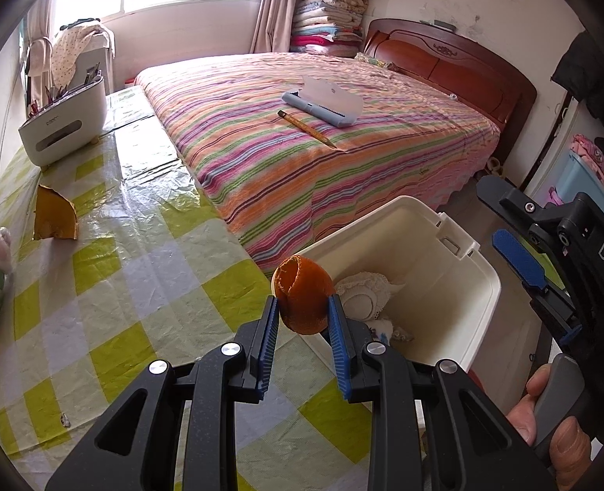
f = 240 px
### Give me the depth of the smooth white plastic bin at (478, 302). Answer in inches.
8.7 inches

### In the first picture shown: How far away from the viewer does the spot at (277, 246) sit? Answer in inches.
11.2 inches

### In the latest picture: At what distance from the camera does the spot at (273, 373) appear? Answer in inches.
5.4 inches

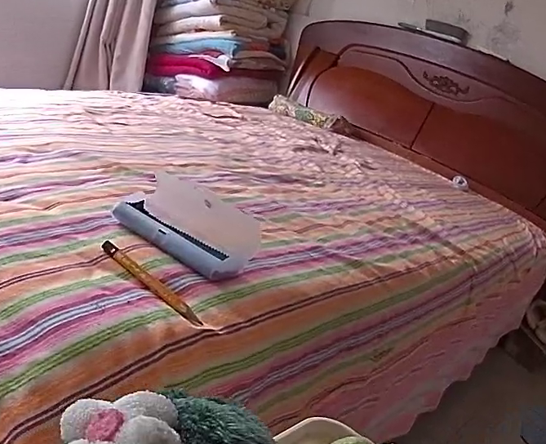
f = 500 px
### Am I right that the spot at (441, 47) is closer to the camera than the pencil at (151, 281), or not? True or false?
false

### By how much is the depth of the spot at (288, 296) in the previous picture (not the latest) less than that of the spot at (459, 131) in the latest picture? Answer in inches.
78.6 inches

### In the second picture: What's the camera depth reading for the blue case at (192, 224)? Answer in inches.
20.4 inches

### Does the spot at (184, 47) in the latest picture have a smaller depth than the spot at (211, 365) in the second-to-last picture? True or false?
false

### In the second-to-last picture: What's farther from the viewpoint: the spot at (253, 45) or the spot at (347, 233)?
the spot at (253, 45)

